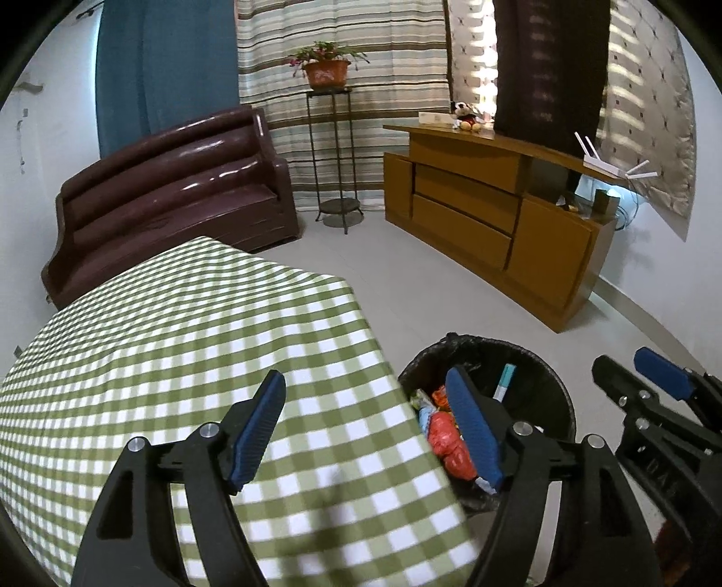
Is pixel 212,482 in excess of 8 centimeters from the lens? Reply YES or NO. NO
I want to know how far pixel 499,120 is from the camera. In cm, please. 117.4 centimeters
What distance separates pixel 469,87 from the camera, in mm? 1301 millimeters
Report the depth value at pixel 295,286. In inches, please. 12.8 inches
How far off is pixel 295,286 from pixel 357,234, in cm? 148.3 centimeters
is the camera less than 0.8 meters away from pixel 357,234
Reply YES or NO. NO
